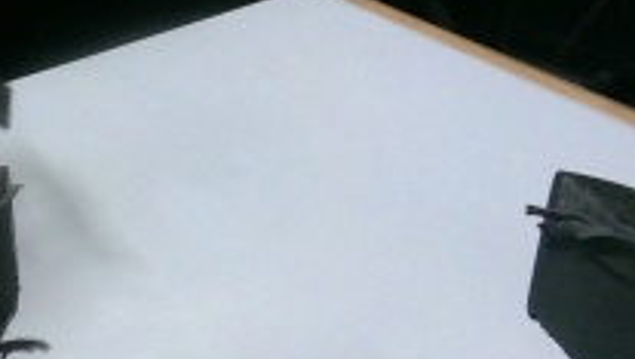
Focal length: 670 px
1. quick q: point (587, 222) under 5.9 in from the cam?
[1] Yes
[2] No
1
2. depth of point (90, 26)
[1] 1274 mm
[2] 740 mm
1
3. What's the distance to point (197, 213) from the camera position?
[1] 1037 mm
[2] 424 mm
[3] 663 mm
2
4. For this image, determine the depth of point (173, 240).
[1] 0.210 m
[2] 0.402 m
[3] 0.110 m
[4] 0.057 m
2
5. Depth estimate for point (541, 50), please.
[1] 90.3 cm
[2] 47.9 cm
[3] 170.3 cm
3
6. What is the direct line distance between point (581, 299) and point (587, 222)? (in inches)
0.4 in.
